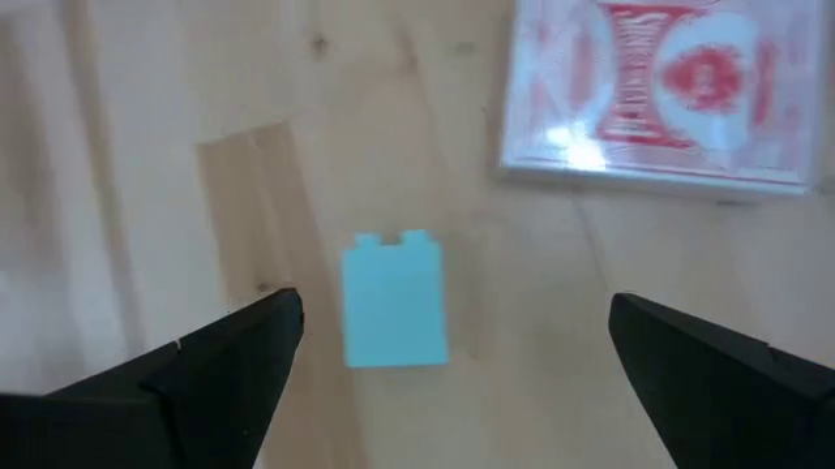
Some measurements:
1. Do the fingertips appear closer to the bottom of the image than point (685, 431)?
No.
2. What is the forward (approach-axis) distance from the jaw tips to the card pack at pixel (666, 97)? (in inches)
1.6 inches.
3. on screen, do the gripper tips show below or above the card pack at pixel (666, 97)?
Below.
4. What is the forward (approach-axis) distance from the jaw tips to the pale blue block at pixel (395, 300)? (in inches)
1.0 inches.
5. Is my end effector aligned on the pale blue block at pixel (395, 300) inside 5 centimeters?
Yes.
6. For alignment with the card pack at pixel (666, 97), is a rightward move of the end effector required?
Yes.
